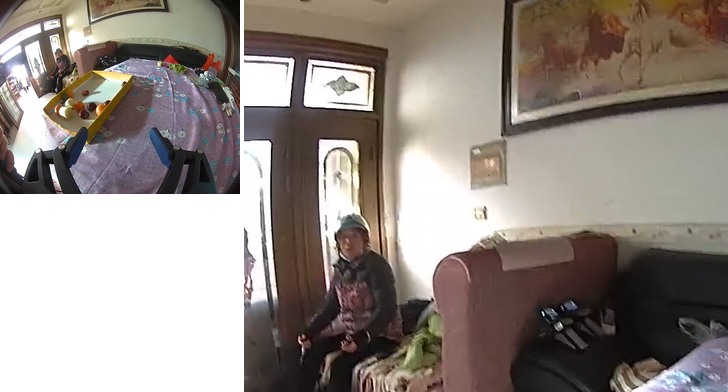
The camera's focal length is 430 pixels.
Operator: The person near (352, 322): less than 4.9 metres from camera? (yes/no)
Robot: yes
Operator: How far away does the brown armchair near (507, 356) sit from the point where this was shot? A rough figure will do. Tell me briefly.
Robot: Somewhere near 1.5 metres.
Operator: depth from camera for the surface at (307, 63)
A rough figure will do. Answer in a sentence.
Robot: I'd estimate 3.1 metres.
